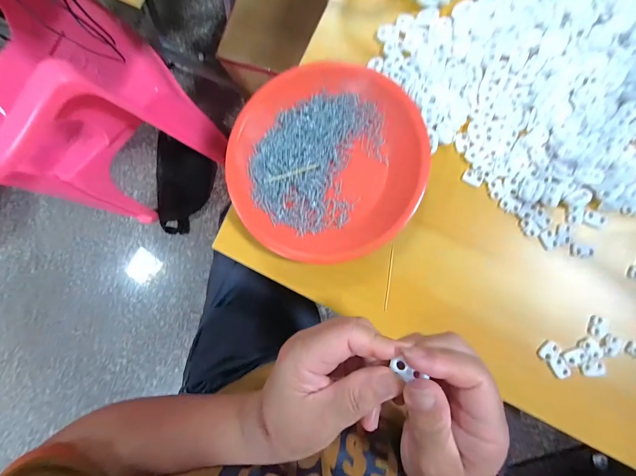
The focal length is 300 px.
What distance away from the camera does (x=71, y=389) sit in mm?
976

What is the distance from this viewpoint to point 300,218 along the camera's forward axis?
12.12 inches

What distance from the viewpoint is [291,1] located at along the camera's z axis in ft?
2.16

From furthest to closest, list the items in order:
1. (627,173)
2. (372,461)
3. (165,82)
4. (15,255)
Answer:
(15,255) > (165,82) > (627,173) > (372,461)

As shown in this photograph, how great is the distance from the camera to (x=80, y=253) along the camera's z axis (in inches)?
37.77

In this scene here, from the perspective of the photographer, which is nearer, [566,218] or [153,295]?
[566,218]

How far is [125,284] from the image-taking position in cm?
94.1

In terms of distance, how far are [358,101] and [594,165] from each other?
0.22 metres

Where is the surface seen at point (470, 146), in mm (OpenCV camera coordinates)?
(150, -90, 290)

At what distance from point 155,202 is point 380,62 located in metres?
0.84

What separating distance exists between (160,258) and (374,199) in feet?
2.76

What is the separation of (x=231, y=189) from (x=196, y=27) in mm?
979

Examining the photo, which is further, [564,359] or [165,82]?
[165,82]

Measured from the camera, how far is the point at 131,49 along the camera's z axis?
2.080ft

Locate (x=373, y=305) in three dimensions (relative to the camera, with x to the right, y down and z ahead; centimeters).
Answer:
(5.6, 6.8, 29.9)

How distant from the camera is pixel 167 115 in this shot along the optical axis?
61.4 centimetres

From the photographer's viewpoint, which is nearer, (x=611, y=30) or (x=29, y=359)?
(x=611, y=30)

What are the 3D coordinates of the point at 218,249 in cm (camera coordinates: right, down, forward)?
(-10.9, 1.2, 32.5)

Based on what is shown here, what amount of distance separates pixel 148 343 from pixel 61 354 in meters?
0.32

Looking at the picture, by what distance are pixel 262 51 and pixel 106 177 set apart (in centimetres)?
45.5

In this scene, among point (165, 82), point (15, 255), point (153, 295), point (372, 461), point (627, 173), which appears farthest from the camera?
point (15, 255)

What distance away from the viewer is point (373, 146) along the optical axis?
0.995 feet

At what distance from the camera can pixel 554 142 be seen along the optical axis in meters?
0.28
